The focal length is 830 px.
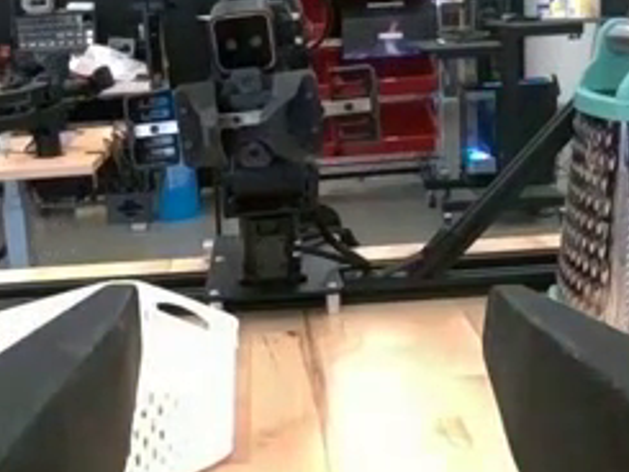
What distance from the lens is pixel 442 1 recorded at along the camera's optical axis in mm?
4194

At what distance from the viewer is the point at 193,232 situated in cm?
374.9

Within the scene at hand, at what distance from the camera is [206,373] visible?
1.566 feet

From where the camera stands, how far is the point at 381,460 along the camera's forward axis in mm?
515

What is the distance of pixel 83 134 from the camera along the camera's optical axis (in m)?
2.341

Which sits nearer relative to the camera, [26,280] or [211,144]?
[211,144]

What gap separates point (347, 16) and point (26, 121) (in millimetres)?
2447

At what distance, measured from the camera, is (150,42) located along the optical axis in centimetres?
454.4

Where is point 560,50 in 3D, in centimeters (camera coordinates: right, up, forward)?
(114.9, 88.0, 397.1)

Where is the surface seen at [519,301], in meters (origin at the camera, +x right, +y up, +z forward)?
(0.024, -0.008, 0.101)

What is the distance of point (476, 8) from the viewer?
14.140ft

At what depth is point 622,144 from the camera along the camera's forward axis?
620mm

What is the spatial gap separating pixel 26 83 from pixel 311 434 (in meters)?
1.829

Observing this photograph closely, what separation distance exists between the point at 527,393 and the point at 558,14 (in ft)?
13.186

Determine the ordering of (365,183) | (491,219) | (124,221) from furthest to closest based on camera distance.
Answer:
1. (365,183)
2. (124,221)
3. (491,219)

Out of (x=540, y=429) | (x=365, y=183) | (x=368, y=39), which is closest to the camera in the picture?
(x=540, y=429)

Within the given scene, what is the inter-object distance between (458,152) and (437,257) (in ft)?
11.335

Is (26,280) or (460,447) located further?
(26,280)

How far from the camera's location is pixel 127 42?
461.1cm

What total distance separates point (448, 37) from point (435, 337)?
359.3 centimetres

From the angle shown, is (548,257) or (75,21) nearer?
(548,257)

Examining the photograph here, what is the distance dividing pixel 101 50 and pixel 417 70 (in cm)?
165.0

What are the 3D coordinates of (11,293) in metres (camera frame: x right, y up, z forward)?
(-0.303, -0.058, 0.811)
